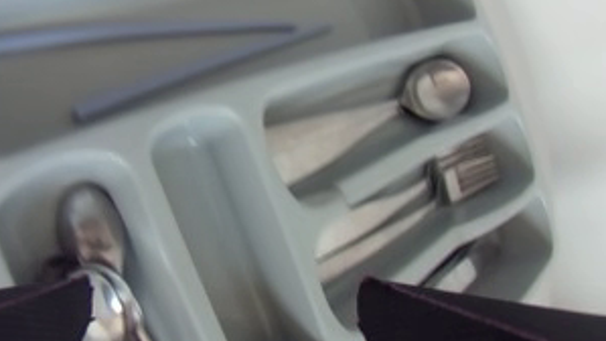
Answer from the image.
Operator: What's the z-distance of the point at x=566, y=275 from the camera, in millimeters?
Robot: Approx. 625 mm.
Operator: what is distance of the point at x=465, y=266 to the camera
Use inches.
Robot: Approx. 13.0 in.
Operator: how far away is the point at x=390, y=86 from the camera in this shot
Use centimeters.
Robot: Approx. 30.9 cm.
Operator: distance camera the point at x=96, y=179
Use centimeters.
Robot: Approx. 15.9 cm.
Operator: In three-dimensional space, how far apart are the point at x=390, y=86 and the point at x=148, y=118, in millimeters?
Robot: Approx. 189 mm.
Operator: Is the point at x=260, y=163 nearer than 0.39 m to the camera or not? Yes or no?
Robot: Yes.
